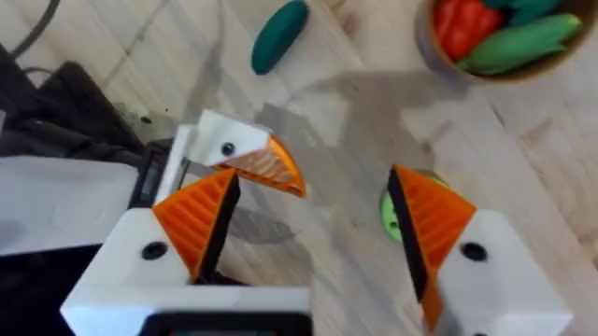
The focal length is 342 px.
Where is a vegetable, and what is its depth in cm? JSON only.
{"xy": [279, 36], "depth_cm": 36.8}
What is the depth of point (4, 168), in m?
0.183
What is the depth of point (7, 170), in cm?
18.4
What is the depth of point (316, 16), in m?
0.386
